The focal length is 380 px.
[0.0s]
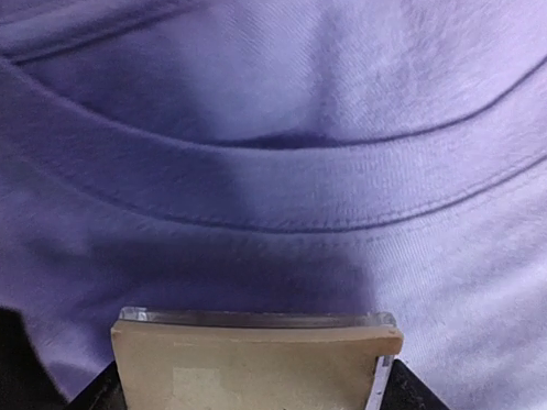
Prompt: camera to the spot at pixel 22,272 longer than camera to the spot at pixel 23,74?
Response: Yes.

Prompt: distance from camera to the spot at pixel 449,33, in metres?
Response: 0.066 m.

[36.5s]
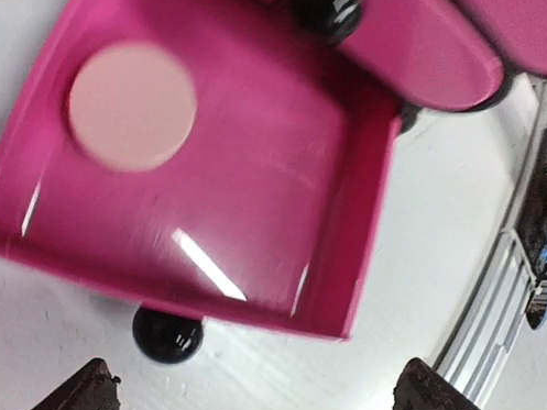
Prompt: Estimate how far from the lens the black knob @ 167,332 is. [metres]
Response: 0.138 m.

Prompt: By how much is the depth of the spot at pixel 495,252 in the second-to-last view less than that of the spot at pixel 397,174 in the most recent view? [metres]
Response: 0.170 m.

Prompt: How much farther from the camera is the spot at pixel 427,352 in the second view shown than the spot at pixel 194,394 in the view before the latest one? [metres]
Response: 0.182 m.

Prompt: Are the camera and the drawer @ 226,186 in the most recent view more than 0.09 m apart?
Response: Yes.

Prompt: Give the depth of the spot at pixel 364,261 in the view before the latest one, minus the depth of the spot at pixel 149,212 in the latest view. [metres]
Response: -0.077 m.

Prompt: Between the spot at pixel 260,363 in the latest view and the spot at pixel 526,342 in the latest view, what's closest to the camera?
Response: The spot at pixel 260,363 in the latest view.

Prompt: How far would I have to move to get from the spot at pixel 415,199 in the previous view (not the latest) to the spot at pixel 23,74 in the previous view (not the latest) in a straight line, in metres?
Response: 0.093 m.

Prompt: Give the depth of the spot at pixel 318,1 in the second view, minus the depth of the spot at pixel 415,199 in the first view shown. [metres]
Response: 0.025 m.

